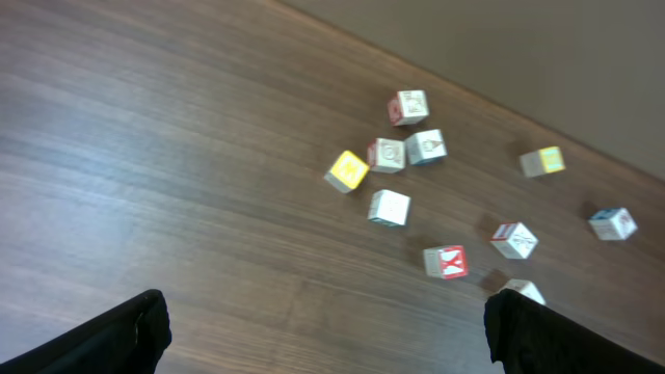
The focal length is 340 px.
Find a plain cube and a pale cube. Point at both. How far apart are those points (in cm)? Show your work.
Plain cube: at (513, 240), depth ≈ 37.0 cm
Pale cube: at (426, 145), depth ≈ 36.3 cm
Difference in the image plane ≈ 14.3 cm
Depth difference = 37.0 − 36.3 = 0.7 cm
Straight-line distance = √(difference in the image plane² + depth difference²) = √(14.3² + 0.7²) = 14.3 cm
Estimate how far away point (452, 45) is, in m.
0.367
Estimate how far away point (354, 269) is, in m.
0.352
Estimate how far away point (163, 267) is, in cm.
30.9
